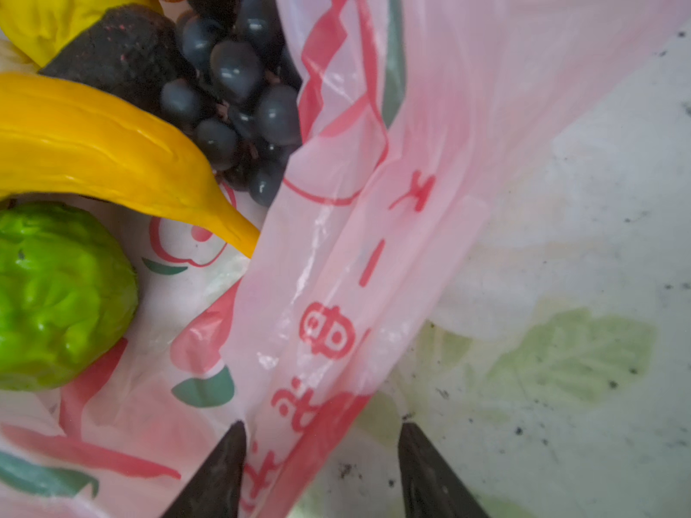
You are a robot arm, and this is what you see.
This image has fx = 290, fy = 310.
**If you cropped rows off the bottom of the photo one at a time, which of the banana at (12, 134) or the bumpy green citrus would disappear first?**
the bumpy green citrus

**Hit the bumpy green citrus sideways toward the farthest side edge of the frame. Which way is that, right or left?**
right

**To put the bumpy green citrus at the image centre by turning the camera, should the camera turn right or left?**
left

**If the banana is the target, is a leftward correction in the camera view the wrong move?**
no

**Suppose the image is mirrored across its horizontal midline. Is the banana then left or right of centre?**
left

